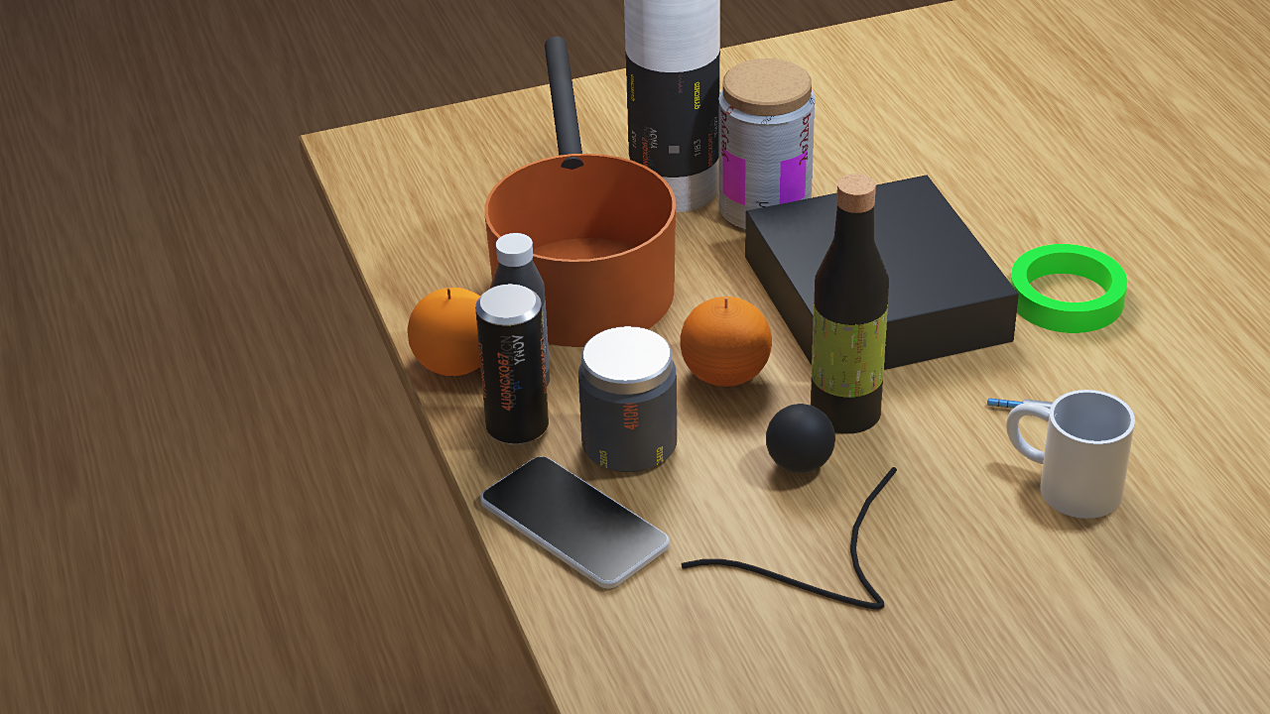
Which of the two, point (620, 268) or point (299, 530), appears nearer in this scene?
point (620, 268)

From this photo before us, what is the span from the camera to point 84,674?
9.284 ft

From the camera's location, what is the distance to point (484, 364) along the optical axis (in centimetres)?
175.2

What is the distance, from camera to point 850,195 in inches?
65.66

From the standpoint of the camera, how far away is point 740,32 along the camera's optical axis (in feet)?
13.492

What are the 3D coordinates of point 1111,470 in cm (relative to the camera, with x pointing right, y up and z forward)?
(37.4, -8.9, 168.2)

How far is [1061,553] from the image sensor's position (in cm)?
167.9

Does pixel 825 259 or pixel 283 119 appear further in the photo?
pixel 283 119

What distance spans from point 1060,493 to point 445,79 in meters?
2.476

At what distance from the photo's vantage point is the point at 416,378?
1870mm

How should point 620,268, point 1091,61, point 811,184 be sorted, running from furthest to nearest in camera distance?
1. point 1091,61
2. point 811,184
3. point 620,268

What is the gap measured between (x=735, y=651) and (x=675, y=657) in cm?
4.6

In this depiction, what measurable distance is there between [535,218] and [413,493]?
3.845 feet

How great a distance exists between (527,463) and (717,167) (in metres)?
0.436

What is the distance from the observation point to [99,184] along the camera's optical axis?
12.297ft

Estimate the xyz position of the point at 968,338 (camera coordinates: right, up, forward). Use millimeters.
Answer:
(291, 16, 1871)

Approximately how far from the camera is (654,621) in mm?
1631
